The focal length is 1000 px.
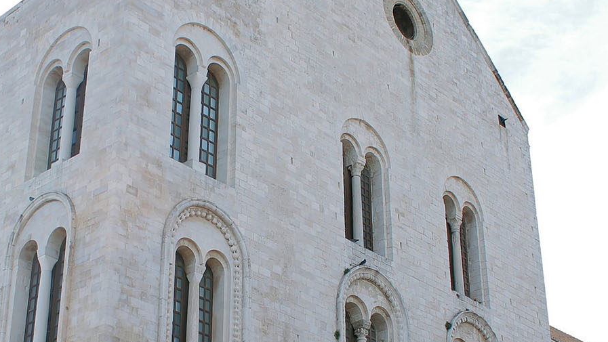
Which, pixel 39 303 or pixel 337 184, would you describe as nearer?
pixel 39 303

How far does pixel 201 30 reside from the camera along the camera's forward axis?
17.4 meters

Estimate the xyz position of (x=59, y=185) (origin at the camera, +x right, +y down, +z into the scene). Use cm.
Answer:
(-392, 22, 1577)

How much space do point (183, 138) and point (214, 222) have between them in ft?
5.30

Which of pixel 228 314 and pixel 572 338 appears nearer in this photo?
pixel 228 314

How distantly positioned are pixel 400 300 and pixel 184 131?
5.57 m

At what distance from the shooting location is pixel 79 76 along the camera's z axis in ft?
56.0

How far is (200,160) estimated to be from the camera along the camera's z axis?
16643 mm

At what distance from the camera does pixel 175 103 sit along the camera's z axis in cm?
1683

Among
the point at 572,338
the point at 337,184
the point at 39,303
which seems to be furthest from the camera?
the point at 572,338

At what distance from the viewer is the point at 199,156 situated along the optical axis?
1658cm

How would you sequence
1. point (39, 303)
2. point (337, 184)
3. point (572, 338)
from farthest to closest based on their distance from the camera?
point (572, 338), point (337, 184), point (39, 303)

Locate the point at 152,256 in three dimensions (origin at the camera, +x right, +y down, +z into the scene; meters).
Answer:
(-2.25, 1.27, 14.73)

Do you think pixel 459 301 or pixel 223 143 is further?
pixel 459 301

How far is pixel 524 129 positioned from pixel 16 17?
13.3 m

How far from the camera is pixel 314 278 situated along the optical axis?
17.5 m

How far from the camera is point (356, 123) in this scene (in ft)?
66.3

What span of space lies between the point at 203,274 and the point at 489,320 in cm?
812

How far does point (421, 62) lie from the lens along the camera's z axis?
910 inches

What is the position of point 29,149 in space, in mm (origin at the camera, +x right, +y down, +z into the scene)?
(-4817, -399, 17202)

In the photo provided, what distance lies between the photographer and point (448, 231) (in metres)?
22.1

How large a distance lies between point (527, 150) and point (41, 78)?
42.9 feet

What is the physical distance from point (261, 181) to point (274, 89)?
2.04 meters
